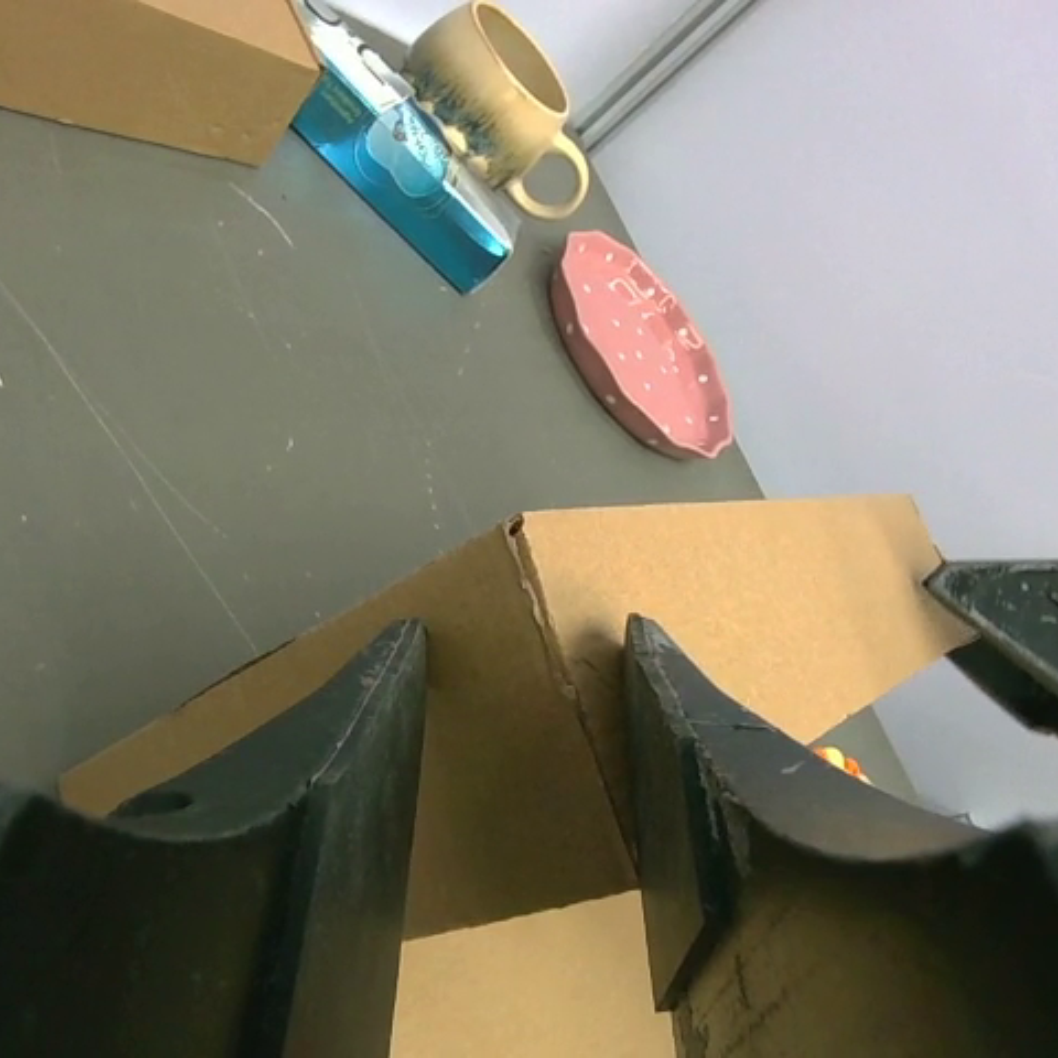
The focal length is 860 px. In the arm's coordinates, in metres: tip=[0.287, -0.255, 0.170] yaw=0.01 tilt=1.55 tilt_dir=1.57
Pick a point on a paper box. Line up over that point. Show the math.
Paper box: at (527, 957)
Spot straight below the gripper: (521, 641)
Offset right in the picture ≈ 0.164 m
Offset up in the picture ≈ 0.001 m
Picture right, in the arm's axes = (cos(yaw), sin(yaw)) = (cos(0.01), sin(0.01)) = (1.000, 0.010)
Picture up, in the arm's axes = (-sin(yaw), cos(yaw)) = (-0.010, 1.000)
Move = offset right * picture right + offset up * picture up = 0.164 * (1.000, 0.010) + 0.001 * (-0.010, 1.000) = (0.164, 0.003) m
Target = tip + move = (0.287, -0.255) + (0.164, 0.003) = (0.451, -0.252) m
Distance to move = sqrt(0.164^2 + 0.003^2) = 0.164 m
Lined up before moving (within 0.02 m)? 0.164 >= 0.02, so no
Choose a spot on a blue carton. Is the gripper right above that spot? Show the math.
Blue carton: at (360, 120)
Spot straight below the gripper: (521, 641)
Offset right in the picture ≈ 0.000 m
Offset up in the picture ≈ 0.391 m
Picture right, in the arm's axes = (cos(yaw), sin(yaw)) = (cos(0.01), sin(0.01)) = (1.000, 0.010)
Picture up, in the arm's axes = (-sin(yaw), cos(yaw)) = (-0.010, 1.000)
Move = offset right * picture right + offset up * picture up = 0.000 * (1.000, 0.010) + 0.391 * (-0.010, 1.000) = (-0.004, 0.391) m
Target = tip + move = (0.287, -0.255) + (-0.004, 0.391) = (0.283, 0.136) m
Distance to move = sqrt((-0.004)^2 + 0.391^2) = 0.391 m
Lined up (within 0.02 m)? 0.391 >= 0.02, so no
